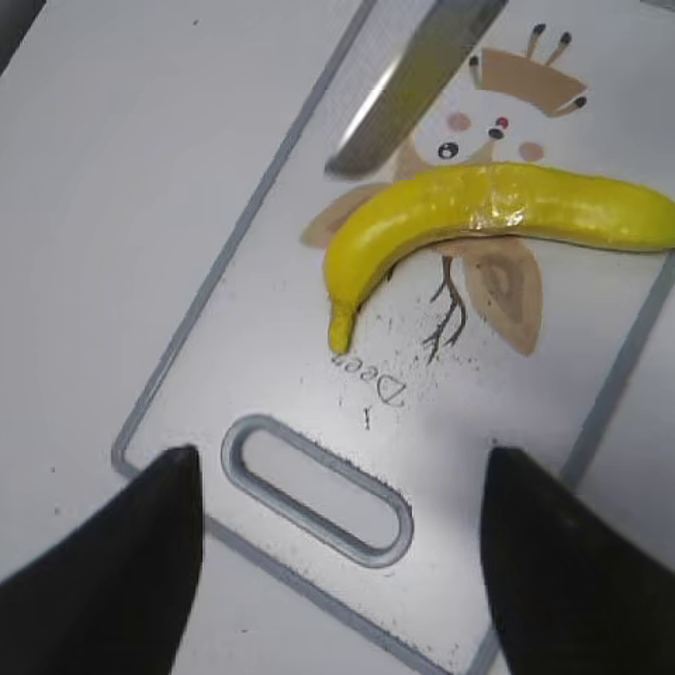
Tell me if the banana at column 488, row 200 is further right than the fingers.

Yes

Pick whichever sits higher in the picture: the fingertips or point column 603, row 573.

The fingertips

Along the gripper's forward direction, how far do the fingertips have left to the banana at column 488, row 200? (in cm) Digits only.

23.9

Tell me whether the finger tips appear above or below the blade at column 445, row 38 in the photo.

Below

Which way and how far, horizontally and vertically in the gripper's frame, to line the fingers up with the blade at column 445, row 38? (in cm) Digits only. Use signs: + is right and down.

[6.2, -8.2]

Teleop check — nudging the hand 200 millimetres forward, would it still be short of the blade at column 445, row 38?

Yes

